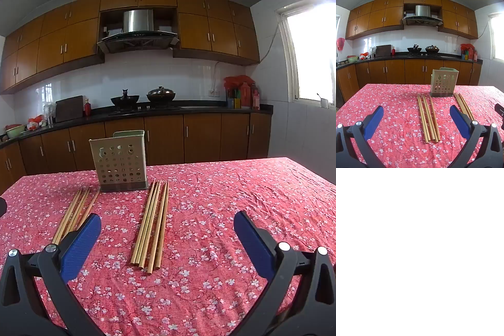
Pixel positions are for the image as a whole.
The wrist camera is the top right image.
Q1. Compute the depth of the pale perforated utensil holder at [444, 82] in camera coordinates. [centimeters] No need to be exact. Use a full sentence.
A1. The estimated depth of the pale perforated utensil holder at [444, 82] from the camera is 38 cm.

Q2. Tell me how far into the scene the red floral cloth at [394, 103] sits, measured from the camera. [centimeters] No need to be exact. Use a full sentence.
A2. The distance between the lens and the red floral cloth at [394, 103] is 34 cm.

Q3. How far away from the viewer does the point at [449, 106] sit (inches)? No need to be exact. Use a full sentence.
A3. Seen from the camera, the point at [449, 106] lies at a depth of 13 in.

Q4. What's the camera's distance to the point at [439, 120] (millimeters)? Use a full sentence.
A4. The camera is separated from the point at [439, 120] by 254 mm.

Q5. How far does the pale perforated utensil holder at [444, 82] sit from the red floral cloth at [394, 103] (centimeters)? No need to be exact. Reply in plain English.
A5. Straight-line distance, the red floral cloth at [394, 103] to the pale perforated utensil holder at [444, 82]: 26 cm.

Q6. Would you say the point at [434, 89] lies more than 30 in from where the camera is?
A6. Nope.

